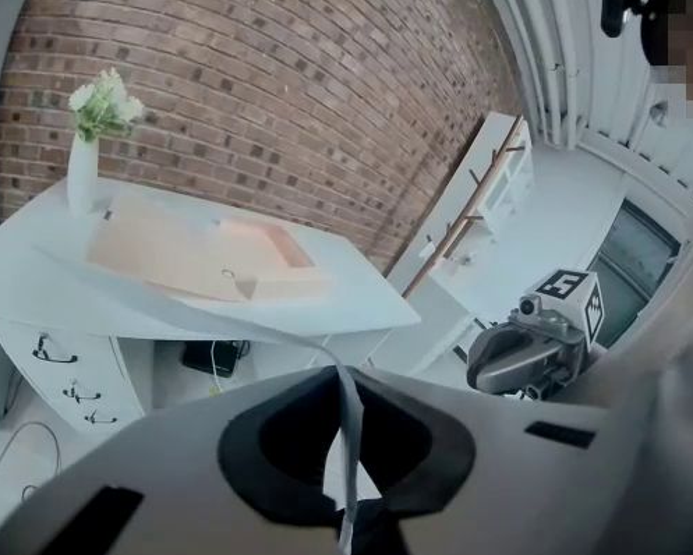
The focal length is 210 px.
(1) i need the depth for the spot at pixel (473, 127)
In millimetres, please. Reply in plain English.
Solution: About 1092 millimetres from the camera.
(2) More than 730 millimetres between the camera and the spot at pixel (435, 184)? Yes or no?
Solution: Yes.
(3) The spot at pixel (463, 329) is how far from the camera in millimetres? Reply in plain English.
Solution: 1395 millimetres.
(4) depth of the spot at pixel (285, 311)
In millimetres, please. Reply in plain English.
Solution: Roughly 443 millimetres from the viewpoint.
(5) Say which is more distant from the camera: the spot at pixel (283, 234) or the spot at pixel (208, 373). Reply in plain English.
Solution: That's the spot at pixel (208, 373).
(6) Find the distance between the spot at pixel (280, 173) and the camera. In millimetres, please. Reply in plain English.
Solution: Around 761 millimetres.
